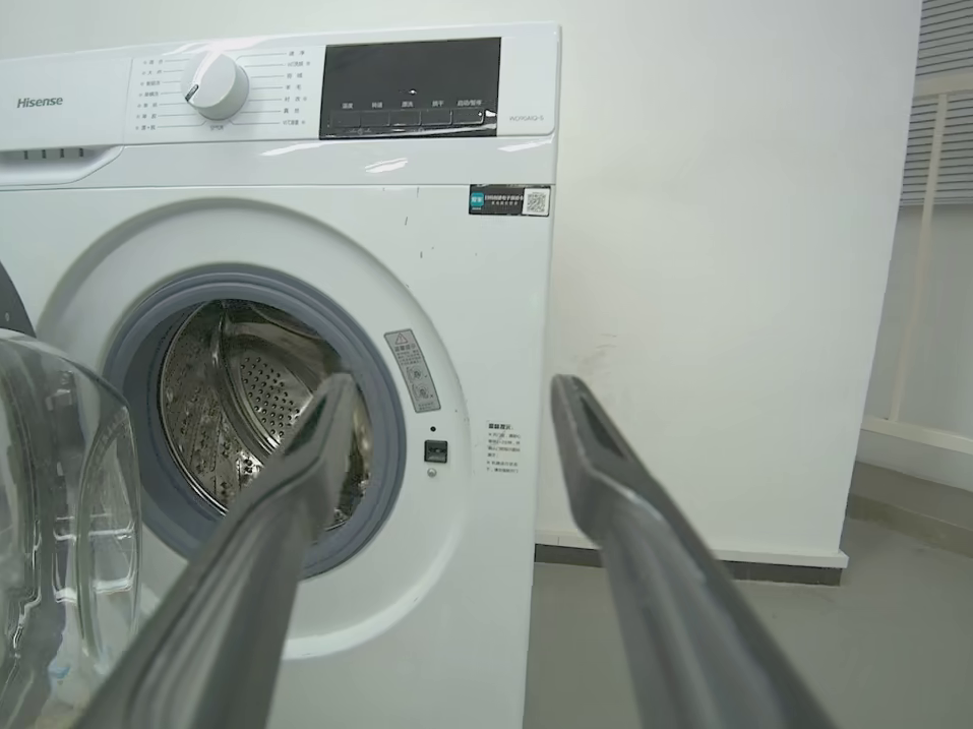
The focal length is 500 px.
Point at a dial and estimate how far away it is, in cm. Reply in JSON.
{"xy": [215, 84], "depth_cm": 42.8}
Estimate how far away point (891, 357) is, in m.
1.222
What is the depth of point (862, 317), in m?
0.918
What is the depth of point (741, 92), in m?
0.870
